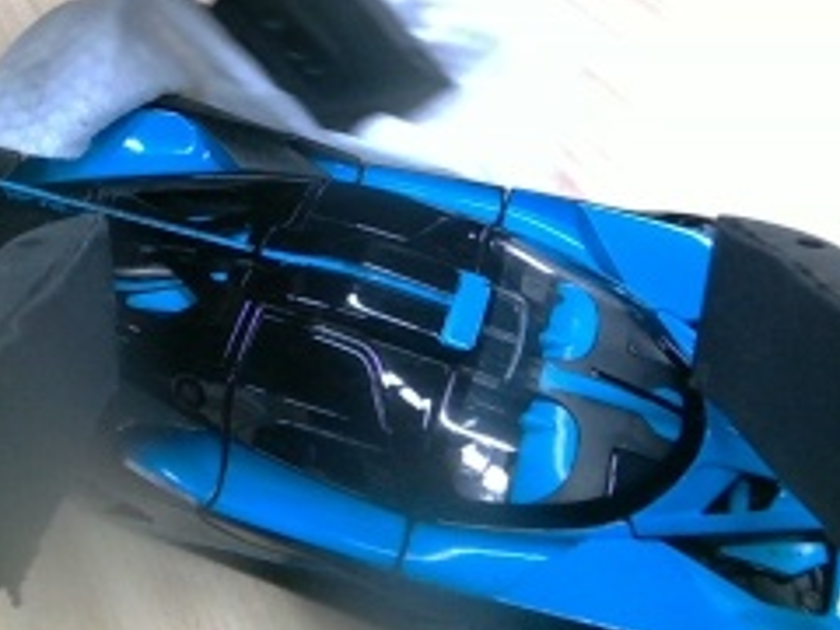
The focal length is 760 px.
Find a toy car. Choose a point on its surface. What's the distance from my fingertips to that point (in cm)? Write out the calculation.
Where the fingertips would meet: at (398, 260), depth: about 11.2 cm
Toy car: at (407, 411), depth: about 9.9 cm
Ahead = object depth - fingertip depth = 9.9 - 11.2 = -1.3 cm
Right of the fingertips: about 0.0 cm
Down from the fingertips: about 1.9 cm
Straight-line distance = sqrt(ahead^2 + right^2 + down^2) = sqrt((-1.3)^2 + 0.0^2 + 1.9^2) = 2.3 cm
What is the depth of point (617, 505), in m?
0.09
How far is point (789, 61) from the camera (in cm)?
17.4
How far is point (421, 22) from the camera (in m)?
0.13
